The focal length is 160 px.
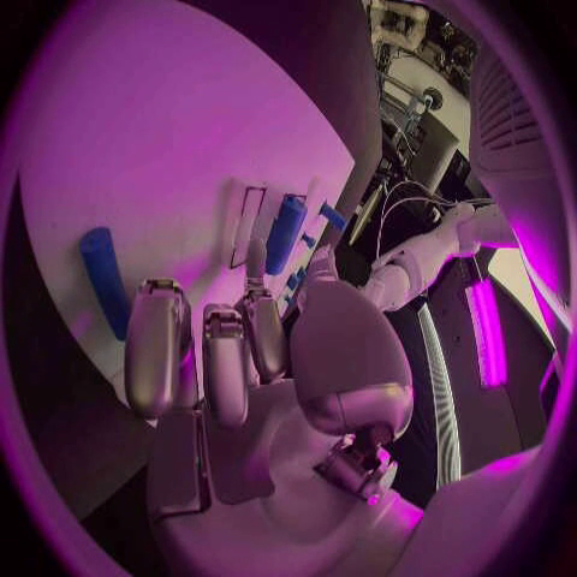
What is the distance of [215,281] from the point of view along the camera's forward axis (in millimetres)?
135

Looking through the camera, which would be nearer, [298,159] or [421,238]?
[298,159]

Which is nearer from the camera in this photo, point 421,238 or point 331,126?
point 331,126

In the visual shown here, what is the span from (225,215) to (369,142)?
0.366 meters

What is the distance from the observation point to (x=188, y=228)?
85 millimetres

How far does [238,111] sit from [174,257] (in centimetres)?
7.9

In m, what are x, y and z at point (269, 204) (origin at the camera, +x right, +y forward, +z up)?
(-0.012, 0.119, 0.051)

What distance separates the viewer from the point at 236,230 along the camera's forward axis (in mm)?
113

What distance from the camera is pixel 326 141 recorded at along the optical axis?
15.2cm

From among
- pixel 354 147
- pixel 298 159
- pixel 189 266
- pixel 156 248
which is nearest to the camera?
pixel 156 248

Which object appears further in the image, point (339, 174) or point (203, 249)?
point (339, 174)

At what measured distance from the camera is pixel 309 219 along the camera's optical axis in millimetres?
223

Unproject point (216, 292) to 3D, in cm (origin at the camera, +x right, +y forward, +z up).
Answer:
(-6.4, 14.5, -0.4)

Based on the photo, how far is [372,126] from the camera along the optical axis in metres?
0.239

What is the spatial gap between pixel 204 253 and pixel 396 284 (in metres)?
0.355

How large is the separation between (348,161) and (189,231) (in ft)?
0.890

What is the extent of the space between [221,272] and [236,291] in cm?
4.0

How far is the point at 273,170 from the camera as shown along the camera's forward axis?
0.388ft

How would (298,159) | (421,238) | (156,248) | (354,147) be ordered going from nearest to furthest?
1. (156,248)
2. (298,159)
3. (354,147)
4. (421,238)

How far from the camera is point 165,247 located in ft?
0.253

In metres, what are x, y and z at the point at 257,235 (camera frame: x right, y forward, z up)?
(-0.023, 0.131, 0.035)

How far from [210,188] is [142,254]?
0.163 ft

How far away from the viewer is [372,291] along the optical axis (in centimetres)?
30.8
